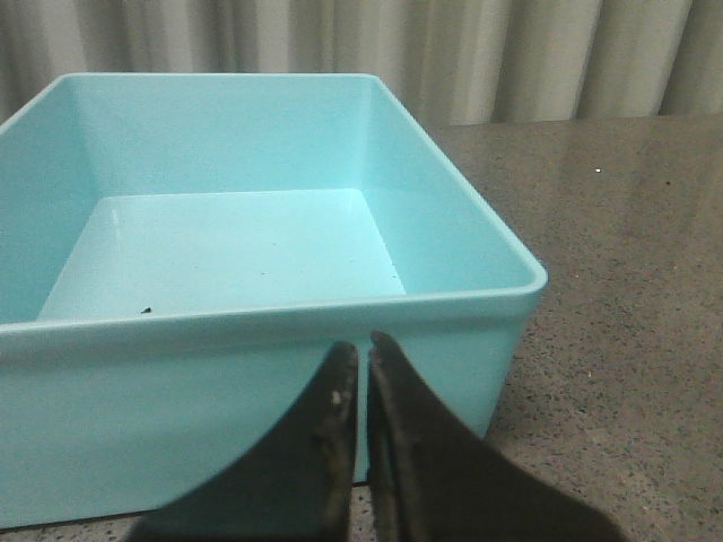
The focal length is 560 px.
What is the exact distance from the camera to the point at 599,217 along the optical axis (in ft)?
1.61

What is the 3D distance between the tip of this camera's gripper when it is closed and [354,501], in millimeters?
142

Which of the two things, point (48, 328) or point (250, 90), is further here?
point (250, 90)

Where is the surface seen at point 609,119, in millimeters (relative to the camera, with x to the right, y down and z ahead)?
(335, -175, 763)

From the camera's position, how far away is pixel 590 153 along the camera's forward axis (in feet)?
2.08

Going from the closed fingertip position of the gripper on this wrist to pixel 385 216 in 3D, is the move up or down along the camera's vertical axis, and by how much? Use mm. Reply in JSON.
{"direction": "up", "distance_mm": 57}

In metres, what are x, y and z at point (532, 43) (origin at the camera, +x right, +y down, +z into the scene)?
(0.213, -0.256, 0.702)

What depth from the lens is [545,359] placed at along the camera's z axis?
1.056ft

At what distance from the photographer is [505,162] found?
599 millimetres

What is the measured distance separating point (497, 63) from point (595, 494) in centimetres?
54.8

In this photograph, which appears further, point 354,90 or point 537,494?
point 354,90

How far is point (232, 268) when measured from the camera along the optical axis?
38.1 centimetres

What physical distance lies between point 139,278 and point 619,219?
1.292ft

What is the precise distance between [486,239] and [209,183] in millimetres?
294

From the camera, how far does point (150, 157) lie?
0.45 meters

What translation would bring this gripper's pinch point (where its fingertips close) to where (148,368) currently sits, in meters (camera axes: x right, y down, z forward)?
(-0.069, 0.006, 0.065)

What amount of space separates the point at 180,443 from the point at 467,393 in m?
0.11

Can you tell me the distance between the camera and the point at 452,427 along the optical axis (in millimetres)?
77

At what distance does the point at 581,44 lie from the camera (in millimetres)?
682

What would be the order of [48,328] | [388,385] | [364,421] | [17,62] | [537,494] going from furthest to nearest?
1. [17,62]
2. [364,421]
3. [48,328]
4. [388,385]
5. [537,494]

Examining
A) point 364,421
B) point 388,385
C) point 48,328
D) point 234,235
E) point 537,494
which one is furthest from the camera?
point 234,235

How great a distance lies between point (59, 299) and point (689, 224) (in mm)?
495

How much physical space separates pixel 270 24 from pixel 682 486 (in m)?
0.56

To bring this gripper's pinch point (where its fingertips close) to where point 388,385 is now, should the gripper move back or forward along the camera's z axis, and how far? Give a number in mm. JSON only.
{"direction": "back", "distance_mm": 26}

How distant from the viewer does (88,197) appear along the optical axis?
1.411 ft

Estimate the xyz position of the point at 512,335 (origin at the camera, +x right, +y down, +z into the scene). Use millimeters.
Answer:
(56, 33, 207)

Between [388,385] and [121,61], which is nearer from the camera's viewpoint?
[388,385]
